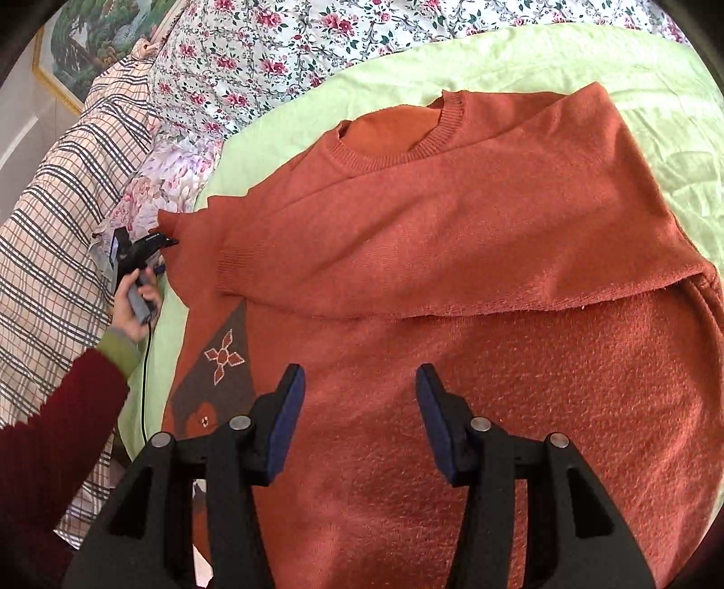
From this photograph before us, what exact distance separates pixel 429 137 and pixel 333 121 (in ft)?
0.567

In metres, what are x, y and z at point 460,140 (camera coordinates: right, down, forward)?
(0.095, -0.149, 0.219)

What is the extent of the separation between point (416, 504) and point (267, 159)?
0.485m

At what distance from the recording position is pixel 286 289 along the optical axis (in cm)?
24.6

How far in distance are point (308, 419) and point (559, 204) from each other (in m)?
0.217

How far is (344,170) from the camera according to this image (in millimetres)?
278

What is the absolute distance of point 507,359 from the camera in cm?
12.5

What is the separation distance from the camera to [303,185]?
11.91 inches

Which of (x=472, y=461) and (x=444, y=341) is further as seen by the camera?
(x=444, y=341)

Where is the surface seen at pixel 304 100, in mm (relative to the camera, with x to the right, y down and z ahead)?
(-96, -350, 396)

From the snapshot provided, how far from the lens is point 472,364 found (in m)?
0.137

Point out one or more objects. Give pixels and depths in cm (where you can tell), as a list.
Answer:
- orange knit sweater (452, 226): 18.7 cm
- dark red sleeve (59, 430)
- rose-print bedspread (271, 45)
- plaid blanket (59, 226)
- light green sheet (543, 59)

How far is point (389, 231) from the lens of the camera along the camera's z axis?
21.4cm

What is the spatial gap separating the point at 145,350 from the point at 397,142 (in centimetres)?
51.9

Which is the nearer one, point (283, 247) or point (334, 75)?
point (283, 247)

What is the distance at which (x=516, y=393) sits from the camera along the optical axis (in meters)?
0.114

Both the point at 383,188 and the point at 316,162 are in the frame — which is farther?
the point at 316,162

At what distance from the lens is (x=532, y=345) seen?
119mm
